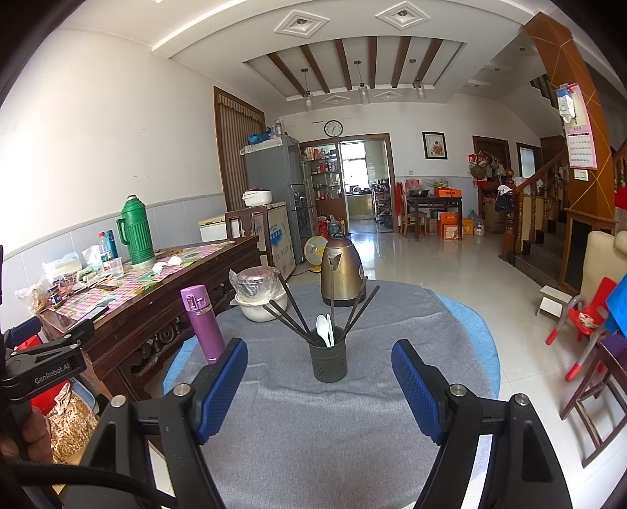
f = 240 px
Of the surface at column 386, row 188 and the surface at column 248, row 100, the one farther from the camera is the surface at column 386, row 188.
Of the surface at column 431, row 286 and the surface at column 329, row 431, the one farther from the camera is the surface at column 431, row 286.
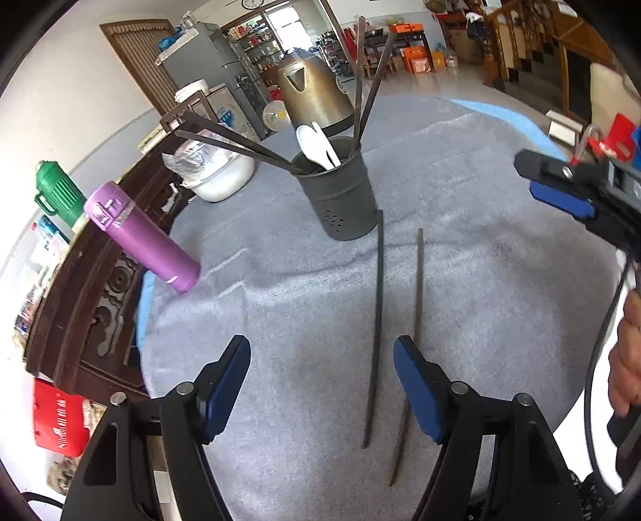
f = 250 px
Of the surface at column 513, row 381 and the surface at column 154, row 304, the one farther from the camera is the surface at column 154, row 304.
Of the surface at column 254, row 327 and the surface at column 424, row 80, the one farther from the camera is the surface at column 424, row 80.
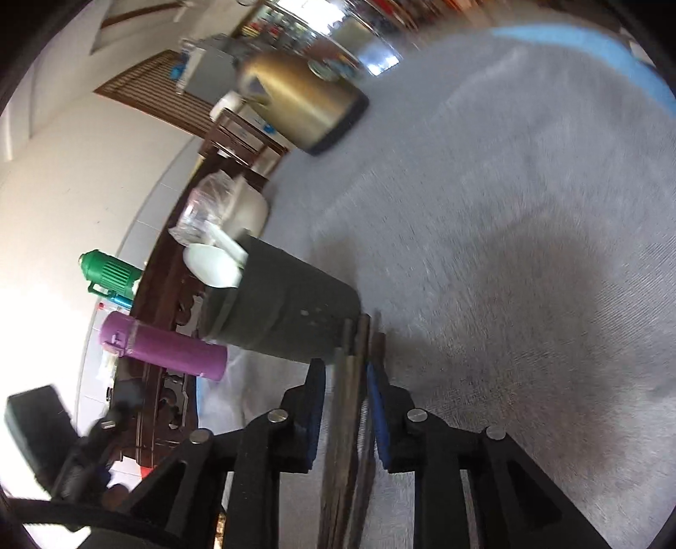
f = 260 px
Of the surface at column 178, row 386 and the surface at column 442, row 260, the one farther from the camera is the surface at column 178, row 386.
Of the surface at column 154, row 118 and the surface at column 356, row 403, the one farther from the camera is the surface at column 154, row 118.
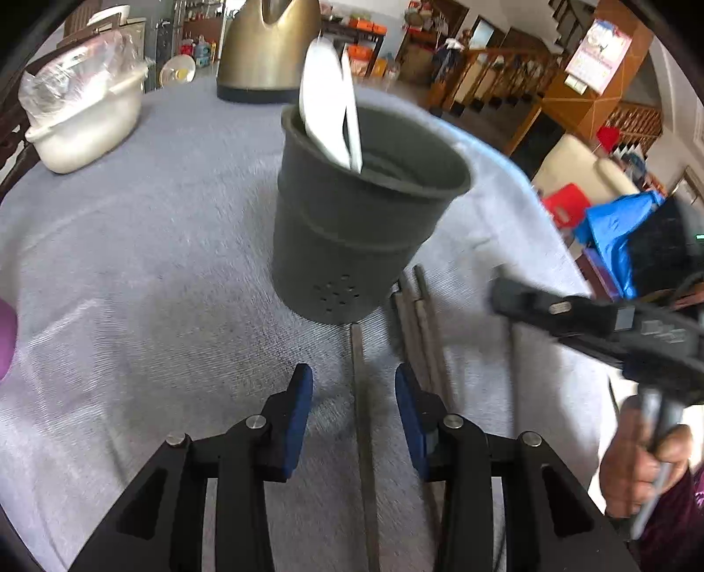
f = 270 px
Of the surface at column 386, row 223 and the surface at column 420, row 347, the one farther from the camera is the surface at column 420, row 347.
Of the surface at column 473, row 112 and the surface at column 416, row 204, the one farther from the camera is the surface at column 473, row 112.
